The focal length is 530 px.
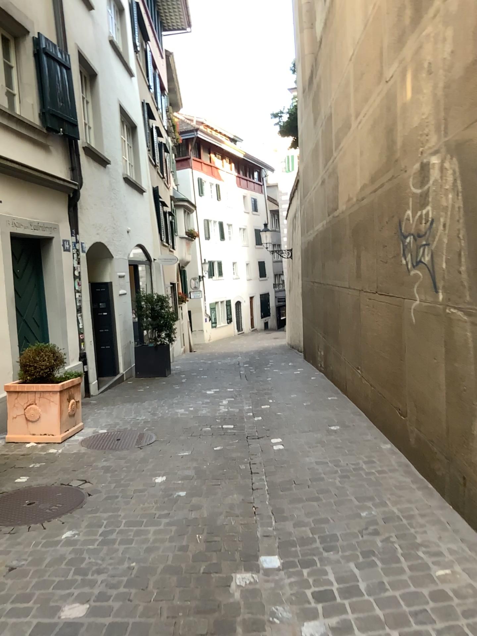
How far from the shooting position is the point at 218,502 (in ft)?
11.0

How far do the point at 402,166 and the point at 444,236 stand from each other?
0.97 meters

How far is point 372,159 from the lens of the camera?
15.3 feet

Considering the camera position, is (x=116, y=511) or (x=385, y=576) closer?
(x=385, y=576)

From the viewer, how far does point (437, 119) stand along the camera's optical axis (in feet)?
9.63

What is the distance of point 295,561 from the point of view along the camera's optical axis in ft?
8.43

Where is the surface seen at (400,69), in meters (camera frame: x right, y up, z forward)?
(1.13, 1.68, 3.69)

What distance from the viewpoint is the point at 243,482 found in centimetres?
369

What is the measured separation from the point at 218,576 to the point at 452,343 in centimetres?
171

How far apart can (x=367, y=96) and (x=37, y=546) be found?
14.1 ft

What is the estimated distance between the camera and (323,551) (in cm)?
265

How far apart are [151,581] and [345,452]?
7.05 ft

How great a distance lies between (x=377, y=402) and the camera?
189 inches

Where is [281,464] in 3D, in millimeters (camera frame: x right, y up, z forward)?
(326, -1157, 4008)

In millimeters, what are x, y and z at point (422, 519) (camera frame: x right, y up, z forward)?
(1003, -1130, 2887)

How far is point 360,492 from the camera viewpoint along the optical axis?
3.36 m

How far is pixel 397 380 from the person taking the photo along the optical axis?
161 inches

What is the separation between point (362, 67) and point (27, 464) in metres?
4.55

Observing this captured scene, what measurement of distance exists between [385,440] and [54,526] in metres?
2.68
